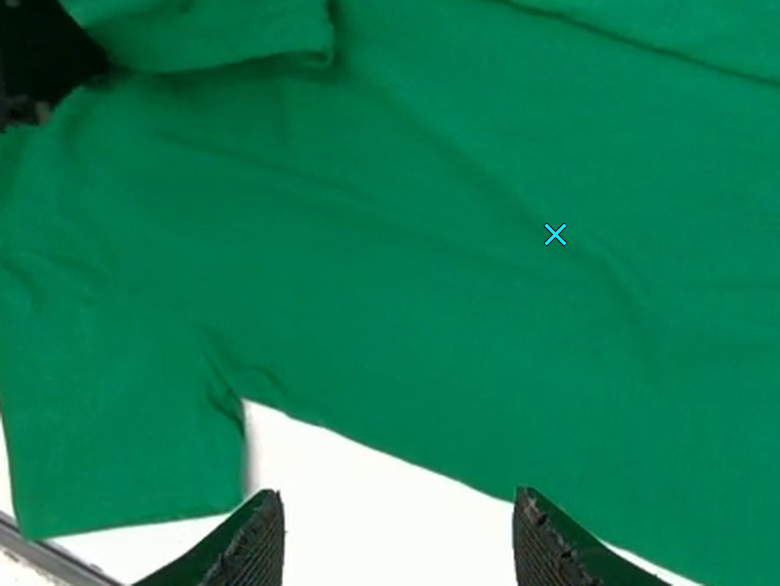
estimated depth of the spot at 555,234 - 375 mm.
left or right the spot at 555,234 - Right.
